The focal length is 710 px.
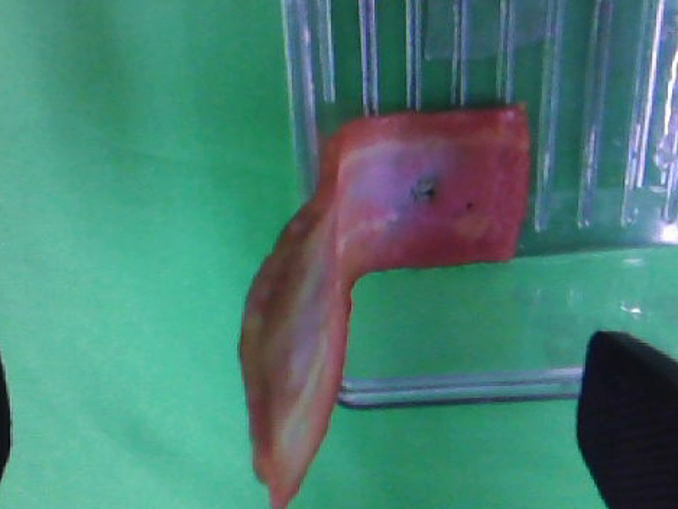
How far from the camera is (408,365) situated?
0.708 ft

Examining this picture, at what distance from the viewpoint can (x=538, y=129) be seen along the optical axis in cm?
18.3

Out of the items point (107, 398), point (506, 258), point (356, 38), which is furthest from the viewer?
point (107, 398)

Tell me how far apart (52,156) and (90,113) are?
0.053 ft

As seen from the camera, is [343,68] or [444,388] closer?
[343,68]

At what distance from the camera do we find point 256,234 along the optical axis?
0.637 feet

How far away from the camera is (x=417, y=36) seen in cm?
17.1

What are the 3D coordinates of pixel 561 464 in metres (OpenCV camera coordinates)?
(0.069, 0.065, 0.235)

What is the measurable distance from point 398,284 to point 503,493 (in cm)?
8.5

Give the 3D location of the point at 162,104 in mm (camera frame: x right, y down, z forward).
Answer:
(-45, -38, 176)

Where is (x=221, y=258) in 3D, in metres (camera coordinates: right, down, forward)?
(-0.033, 0.001, 0.197)

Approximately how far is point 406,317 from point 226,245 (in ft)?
0.183

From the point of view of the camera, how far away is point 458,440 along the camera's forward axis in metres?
0.229

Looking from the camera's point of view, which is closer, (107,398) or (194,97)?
(194,97)

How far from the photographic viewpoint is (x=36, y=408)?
21.8cm

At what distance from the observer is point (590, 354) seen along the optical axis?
0.123m

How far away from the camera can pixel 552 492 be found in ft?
0.789

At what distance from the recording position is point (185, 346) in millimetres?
210

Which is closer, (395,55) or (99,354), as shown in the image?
(395,55)

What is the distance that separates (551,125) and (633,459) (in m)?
0.095

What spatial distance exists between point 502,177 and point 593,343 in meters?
0.072

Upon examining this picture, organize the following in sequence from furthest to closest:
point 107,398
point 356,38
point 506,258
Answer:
point 107,398 → point 506,258 → point 356,38

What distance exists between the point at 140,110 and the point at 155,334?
67 mm
